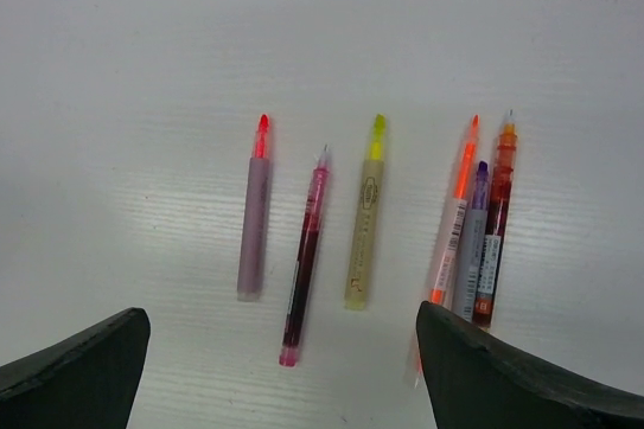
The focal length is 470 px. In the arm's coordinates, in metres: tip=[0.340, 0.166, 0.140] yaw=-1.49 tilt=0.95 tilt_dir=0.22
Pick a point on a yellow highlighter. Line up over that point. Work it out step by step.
Yellow highlighter: at (359, 270)
Going straight down, the gripper lands at: (328, 303)
Offset right in the picture ≈ 0.018 m
Offset up in the picture ≈ 0.018 m
Picture right, in the arm's axes = (cos(yaw), sin(yaw)) = (cos(-1.49), sin(-1.49)) = (0.081, -0.997)
Picture up, in the arm's axes = (-sin(yaw), cos(yaw)) = (0.997, 0.081)
Move = offset right × picture right + offset up × picture up = 0.018 × (0.081, -0.997) + 0.018 × (0.997, 0.081) = (0.019, -0.016) m
Goal = tip + move = (0.340, 0.166) + (0.019, -0.016) = (0.359, 0.150) m
Distance to move = √(0.019² + (-0.016)²) = 0.025 m
Lined up before the move (within 0.02 m)? 0.025 ≥ 0.02, so no
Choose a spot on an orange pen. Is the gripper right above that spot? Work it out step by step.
Orange pen: at (446, 247)
Going straight down, the gripper lands at: (328, 303)
Offset right in the picture ≈ 0.064 m
Offset up in the picture ≈ 0.029 m
Picture right, in the arm's axes = (cos(yaw), sin(yaw)) = (cos(-1.49), sin(-1.49)) = (0.081, -0.997)
Picture up, in the arm's axes = (-sin(yaw), cos(yaw)) = (0.997, 0.081)
Move = offset right × picture right + offset up × picture up = 0.064 × (0.081, -0.997) + 0.029 × (0.997, 0.081) = (0.034, -0.061) m
Goal = tip + move = (0.340, 0.166) + (0.034, -0.061) = (0.374, 0.105) m
Distance to move = √(0.034² + (-0.061)²) = 0.070 m
Lined up (within 0.02 m)? 0.070 ≥ 0.02, so no
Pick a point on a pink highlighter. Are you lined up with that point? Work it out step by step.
Pink highlighter: at (260, 168)
Going straight down, the gripper lands at: (328, 303)
Offset right in the picture ≈ -0.036 m
Offset up in the picture ≈ 0.075 m
Picture right, in the arm's axes = (cos(yaw), sin(yaw)) = (cos(-1.49), sin(-1.49)) = (0.081, -0.997)
Picture up, in the arm's axes = (-sin(yaw), cos(yaw)) = (0.997, 0.081)
Move = offset right × picture right + offset up × picture up = -0.036 × (0.081, -0.997) + 0.075 × (0.997, 0.081) = (0.072, 0.042) m
Goal = tip + move = (0.340, 0.166) + (0.072, 0.042) = (0.412, 0.208) m
Distance to move = √(0.072² + 0.042²) = 0.083 m
Lined up (within 0.02 m)? 0.083 ≥ 0.02, so no
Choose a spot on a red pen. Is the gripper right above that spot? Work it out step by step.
Red pen: at (314, 204)
Going straight down, the gripper lands at: (328, 303)
Offset right in the picture ≈ -0.005 m
Offset up in the picture ≈ 0.054 m
Picture right, in the arm's axes = (cos(yaw), sin(yaw)) = (cos(-1.49), sin(-1.49)) = (0.081, -0.997)
Picture up, in the arm's axes = (-sin(yaw), cos(yaw)) = (0.997, 0.081)
Move = offset right × picture right + offset up × picture up = -0.005 × (0.081, -0.997) + 0.054 × (0.997, 0.081) = (0.053, 0.009) m
Goal = tip + move = (0.340, 0.166) + (0.053, 0.009) = (0.393, 0.175) m
Distance to move = √(0.053² + 0.009²) = 0.054 m
Lined up (within 0.02 m)? 0.054 ≥ 0.02, so no
